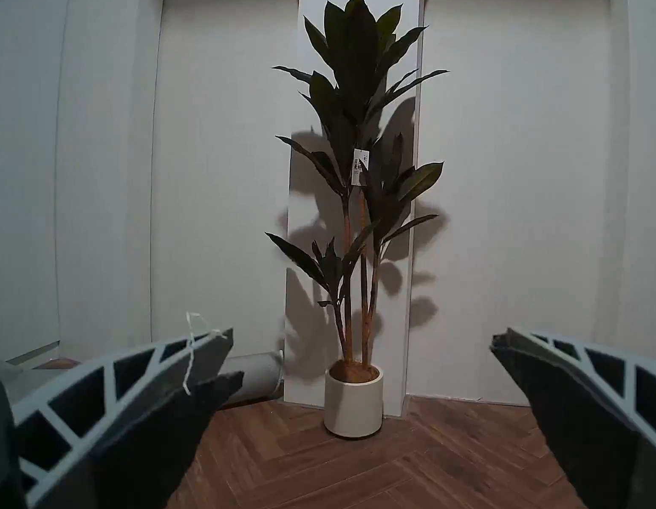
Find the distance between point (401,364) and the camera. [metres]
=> 1.65 m
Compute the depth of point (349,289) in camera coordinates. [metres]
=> 1.54 m
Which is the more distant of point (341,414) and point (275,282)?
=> Point (275,282)
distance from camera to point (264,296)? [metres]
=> 1.96 m
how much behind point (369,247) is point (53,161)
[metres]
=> 0.37 m
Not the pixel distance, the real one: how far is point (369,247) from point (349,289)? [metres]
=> 0.18 m
